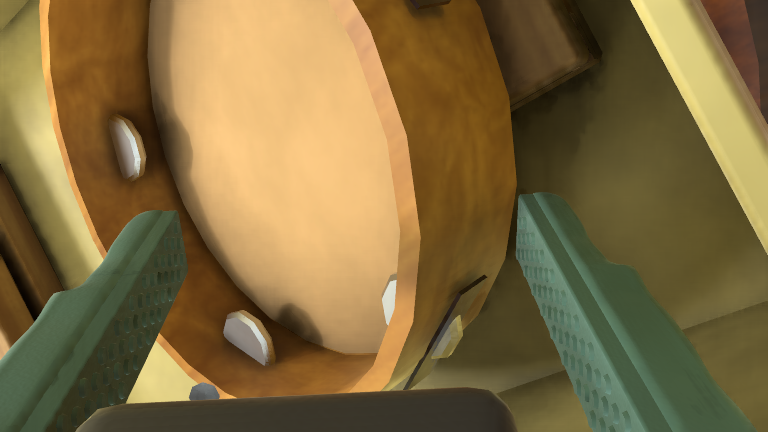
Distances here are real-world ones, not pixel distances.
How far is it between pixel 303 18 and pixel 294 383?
12.4cm

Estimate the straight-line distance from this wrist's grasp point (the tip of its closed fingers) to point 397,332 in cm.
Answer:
2.8

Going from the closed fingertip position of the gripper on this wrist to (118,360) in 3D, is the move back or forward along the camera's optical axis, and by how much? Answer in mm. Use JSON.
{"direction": "back", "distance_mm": 45}

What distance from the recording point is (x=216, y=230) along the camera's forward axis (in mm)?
288

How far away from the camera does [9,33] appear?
33.1cm

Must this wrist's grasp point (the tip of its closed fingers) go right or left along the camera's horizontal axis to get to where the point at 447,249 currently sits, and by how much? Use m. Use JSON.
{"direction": "right", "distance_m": 0.024}

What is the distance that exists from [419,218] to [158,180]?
174 mm

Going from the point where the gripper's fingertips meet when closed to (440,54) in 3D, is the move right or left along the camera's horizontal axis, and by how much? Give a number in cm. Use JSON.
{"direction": "right", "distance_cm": 2.1}

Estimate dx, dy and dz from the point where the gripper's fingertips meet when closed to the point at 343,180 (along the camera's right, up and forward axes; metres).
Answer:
(-0.005, 0.016, 0.058)

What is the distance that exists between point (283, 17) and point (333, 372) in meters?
0.121

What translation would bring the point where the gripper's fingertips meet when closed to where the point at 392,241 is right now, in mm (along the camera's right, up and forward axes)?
(11, -4, 52)

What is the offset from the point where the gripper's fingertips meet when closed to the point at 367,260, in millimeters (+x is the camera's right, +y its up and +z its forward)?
(3, -11, 63)

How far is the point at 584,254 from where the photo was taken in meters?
0.134

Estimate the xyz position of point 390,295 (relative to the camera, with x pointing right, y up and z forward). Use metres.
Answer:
(0.002, -0.023, 0.198)

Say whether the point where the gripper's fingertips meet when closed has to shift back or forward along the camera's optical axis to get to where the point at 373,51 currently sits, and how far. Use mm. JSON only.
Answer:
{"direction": "back", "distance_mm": 21}

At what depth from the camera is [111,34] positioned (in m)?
0.263

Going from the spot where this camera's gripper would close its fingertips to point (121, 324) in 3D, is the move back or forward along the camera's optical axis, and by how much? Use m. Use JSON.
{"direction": "back", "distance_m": 0.045}

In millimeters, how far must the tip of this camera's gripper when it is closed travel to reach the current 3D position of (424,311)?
27

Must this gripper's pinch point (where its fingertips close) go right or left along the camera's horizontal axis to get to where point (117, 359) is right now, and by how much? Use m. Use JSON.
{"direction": "left", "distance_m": 0.039}

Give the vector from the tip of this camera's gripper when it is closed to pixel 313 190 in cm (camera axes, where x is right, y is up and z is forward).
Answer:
(-1.6, 1.3, 6.9)
